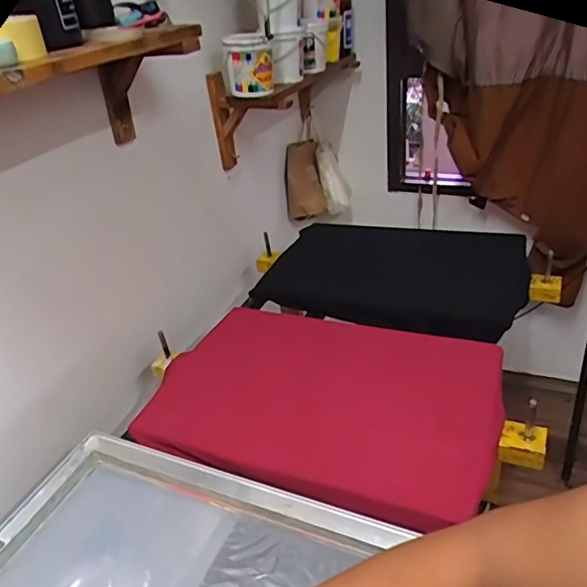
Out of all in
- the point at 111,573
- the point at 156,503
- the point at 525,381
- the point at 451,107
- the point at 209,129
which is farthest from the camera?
the point at 525,381

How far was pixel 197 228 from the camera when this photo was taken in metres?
1.433

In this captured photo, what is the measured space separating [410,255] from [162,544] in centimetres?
80.2

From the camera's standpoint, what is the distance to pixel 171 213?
1.396m

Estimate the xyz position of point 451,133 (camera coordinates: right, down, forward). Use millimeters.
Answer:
(476, -484, 1570)

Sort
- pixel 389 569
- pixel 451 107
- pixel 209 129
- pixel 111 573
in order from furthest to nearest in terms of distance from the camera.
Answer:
1. pixel 451 107
2. pixel 209 129
3. pixel 111 573
4. pixel 389 569

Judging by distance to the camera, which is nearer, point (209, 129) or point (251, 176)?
point (209, 129)

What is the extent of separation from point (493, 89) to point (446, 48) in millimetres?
192

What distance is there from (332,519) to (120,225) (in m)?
0.963

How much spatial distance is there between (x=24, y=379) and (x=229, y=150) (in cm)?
78.3

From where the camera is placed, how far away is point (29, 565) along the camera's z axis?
0.736m

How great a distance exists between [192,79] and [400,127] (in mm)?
743

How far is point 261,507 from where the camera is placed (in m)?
0.751

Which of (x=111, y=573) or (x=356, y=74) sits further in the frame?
(x=356, y=74)

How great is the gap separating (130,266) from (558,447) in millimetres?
1524

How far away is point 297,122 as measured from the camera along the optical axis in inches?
69.11

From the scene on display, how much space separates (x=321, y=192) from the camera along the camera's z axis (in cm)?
185.6

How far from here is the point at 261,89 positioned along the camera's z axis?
1.238 meters

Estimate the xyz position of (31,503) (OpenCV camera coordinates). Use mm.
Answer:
(-407, 327, 806)

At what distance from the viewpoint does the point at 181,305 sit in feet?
4.875

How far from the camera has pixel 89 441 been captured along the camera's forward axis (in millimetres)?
892

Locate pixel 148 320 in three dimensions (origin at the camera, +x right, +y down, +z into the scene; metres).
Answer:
(-0.409, 0.077, 1.461)
